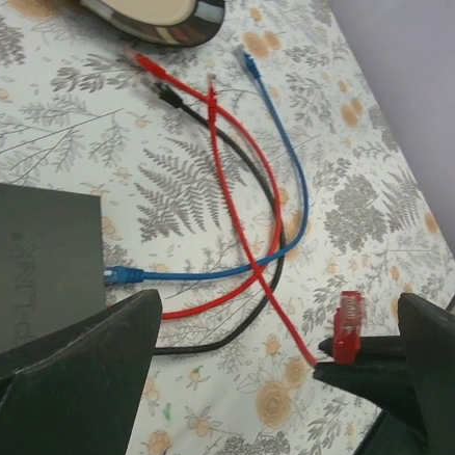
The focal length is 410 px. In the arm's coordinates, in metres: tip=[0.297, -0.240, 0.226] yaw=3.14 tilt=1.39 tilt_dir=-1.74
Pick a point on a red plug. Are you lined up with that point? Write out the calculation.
Red plug: at (348, 319)
Spot straight below the gripper: (89, 372)
Error right in the picture ≈ 0.014 m
Error up in the picture ≈ -0.008 m (measured parallel to the ground, though from here the point appears above the landing spot)
Picture right, in the arm's axes = (cos(yaw), sin(yaw)) = (cos(3.14), sin(3.14)) = (-1.000, 0.002)
Picture up, in the arm's axes = (-sin(yaw), cos(yaw)) = (-0.002, -1.000)
Move = error right · picture right + error up · picture up = 0.014 · (-1.000, 0.002) + (-0.008) · (-0.002, -1.000) = (-0.014, 0.008) m
Target = tip + move = (0.297, -0.240) + (-0.014, 0.008) = (0.283, -0.232) m
Distance to move = √((-0.014)² + 0.008²) = 0.016 m
Lined up (within 0.02 m)? 0.016 < 0.02, so yes
